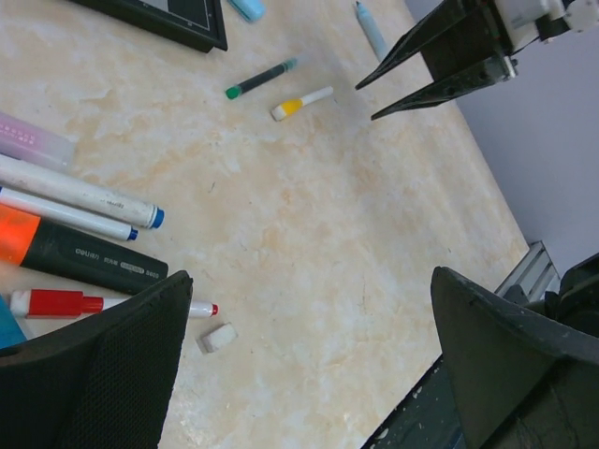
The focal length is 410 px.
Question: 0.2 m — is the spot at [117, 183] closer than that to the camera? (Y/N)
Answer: N.

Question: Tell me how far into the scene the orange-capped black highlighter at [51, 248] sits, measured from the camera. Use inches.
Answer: 8.3 in.

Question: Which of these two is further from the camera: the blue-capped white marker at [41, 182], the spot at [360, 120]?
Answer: The spot at [360, 120].

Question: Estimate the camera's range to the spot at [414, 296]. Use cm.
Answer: 42.9 cm.

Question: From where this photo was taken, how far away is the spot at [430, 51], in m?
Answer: 0.378 m.

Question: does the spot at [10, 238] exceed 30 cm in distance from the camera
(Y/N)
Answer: N.

